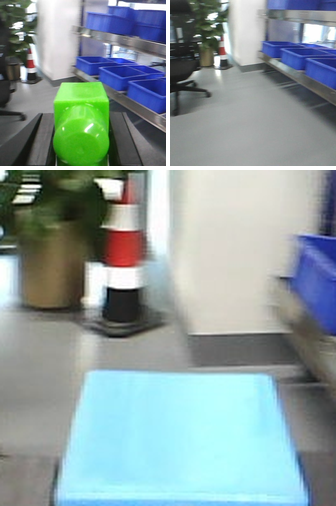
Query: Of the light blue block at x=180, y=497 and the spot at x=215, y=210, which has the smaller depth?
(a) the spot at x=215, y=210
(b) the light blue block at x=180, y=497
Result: b
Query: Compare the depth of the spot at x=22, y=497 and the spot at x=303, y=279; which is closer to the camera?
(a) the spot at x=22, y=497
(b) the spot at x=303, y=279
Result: a
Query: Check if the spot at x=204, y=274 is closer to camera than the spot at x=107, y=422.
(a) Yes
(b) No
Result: b
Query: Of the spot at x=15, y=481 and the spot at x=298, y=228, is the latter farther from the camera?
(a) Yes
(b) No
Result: a
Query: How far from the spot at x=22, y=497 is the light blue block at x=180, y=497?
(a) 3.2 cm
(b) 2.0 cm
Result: b
